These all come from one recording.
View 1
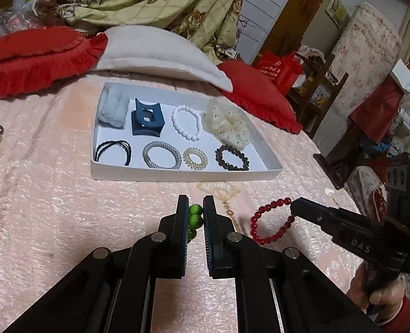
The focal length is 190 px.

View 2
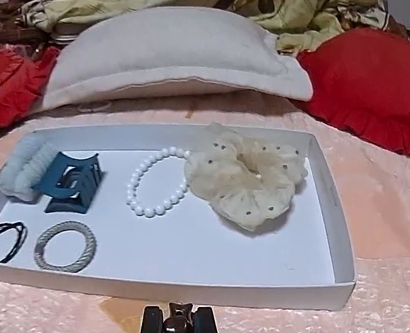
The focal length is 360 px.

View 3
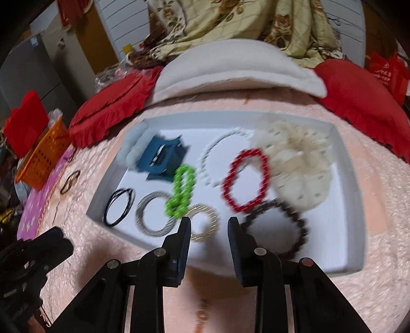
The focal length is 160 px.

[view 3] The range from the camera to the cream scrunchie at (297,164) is 149 mm.
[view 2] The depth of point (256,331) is 227 mm.
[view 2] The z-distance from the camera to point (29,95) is 460 mm.
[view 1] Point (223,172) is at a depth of 273 mm.
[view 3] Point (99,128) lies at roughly 297 mm from the camera.
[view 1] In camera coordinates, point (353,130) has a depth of 1305 mm.
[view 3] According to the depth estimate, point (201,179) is 199 mm from the camera.
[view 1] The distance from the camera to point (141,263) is 62 mm.
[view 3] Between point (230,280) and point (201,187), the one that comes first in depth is point (230,280).
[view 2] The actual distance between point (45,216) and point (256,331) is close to 225 mm.
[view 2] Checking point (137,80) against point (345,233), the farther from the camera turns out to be point (137,80).
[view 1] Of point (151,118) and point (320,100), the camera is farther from point (320,100).
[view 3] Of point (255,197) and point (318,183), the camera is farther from point (255,197).
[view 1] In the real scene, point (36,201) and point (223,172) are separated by 250 mm, point to point.
